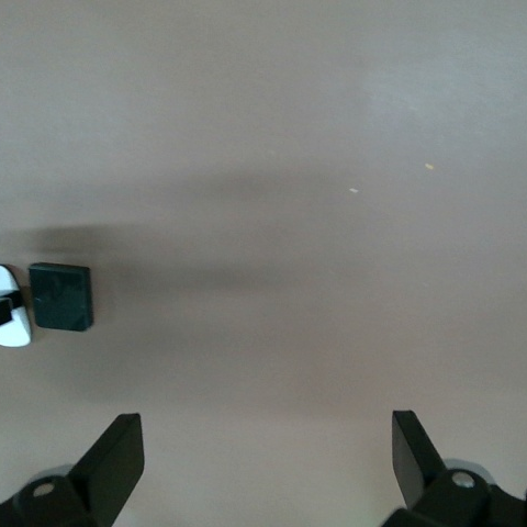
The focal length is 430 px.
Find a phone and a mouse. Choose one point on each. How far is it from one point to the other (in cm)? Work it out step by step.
Phone: pixel (60, 295), depth ≈ 52.5 cm
Mouse: pixel (14, 331), depth ≈ 55.0 cm
Offset in the image plane ≈ 8.8 cm
Depth offset = 55.0 - 52.5 = 2.5 cm
Distance = √(offset in the image plane² + depth offset²) = √(8.8² + 2.5²) = 9.1 cm
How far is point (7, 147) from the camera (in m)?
0.493
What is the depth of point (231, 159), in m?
0.470
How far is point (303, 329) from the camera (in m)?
0.521
